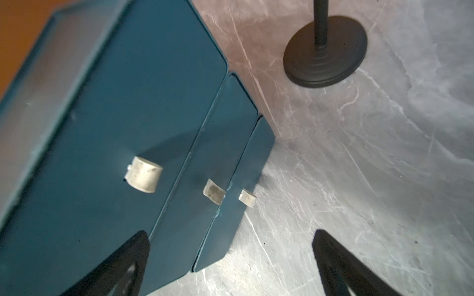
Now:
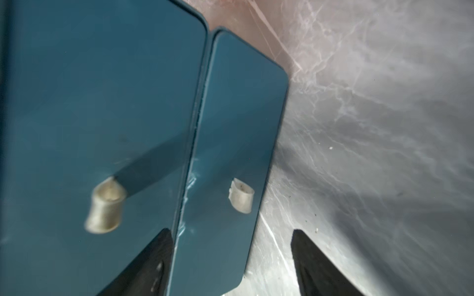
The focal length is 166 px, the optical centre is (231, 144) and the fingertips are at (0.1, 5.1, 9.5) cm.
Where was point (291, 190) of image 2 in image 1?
[267, 199]
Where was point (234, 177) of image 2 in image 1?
[242, 187]
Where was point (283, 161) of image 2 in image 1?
[264, 182]
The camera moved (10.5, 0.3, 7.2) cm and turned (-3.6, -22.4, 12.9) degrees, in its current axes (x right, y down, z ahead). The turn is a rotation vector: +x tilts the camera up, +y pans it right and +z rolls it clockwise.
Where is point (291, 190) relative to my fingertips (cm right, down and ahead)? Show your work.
Same point in image 1: (267, 199)
Lens distortion: small
With the camera's turn undone = (267, 199) rotated by (3.6, 22.4, -12.9) degrees = (357, 178)
Shift in x = 357 − 291 = 66 px
Pixels from centre = 357 − 231 = 126 px
Depth = (focal length × move right − pixels from centre × move ahead) ÷ shift = (166 × 10.5 − 126 × 7.2) ÷ 66 = (1743 − 907.2) ÷ 66 = 835.8 ÷ 66 = 12.7 cm
Right of the camera ≈ 4.6 cm
Down from the camera ≈ 3.2 cm
Offset = (right, down, depth) − fingertips = (4.6, 3.2, 12.7) − (0.1, 5.1, 9.5) = (4.5, -1.9, 3.2) cm
Would the fingertips close on that exact spot? no
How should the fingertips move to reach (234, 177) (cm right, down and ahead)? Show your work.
Same point in image 1: (242, 187)
Lens distortion: small
With the camera's turn undone = (242, 187) rotated by (3.6, 22.4, -12.9) degrees = (321, 169)
Shift in x = 321 − 234 = 87 px
Pixels from centre = 321 − 231 = 90 px
Depth = (focal length × move right − pixels from centre × move ahead) ÷ shift = (166 × 10.5 − 90 × 7.2) ÷ 87 = (1743 − 648) ÷ 87 = 1095 ÷ 87 = 12.6 cm
Right of the camera ≈ 0.2 cm
Down from the camera ≈ 2.3 cm
Offset = (right, down, depth) − fingertips = (0.2, 2.3, 12.6) − (0.1, 5.1, 9.5) = (0.1, -2.8, 3.1) cm
Would the fingertips close on that exact spot? no
